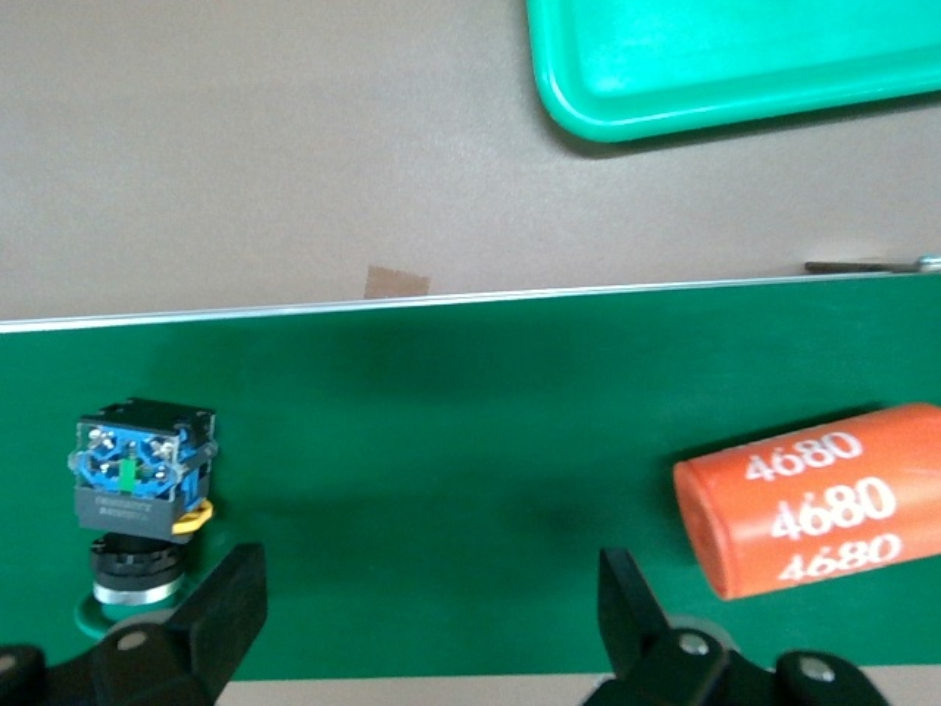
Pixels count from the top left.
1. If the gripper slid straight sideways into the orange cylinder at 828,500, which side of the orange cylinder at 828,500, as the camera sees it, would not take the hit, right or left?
right
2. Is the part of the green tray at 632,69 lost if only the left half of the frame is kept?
yes
